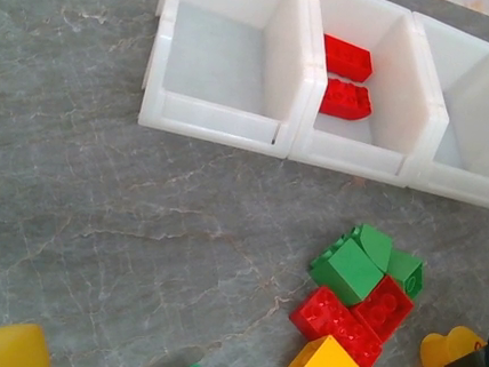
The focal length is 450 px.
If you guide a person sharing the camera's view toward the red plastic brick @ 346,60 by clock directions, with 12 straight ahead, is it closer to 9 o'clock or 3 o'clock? 3 o'clock.
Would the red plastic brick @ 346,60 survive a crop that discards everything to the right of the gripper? No.
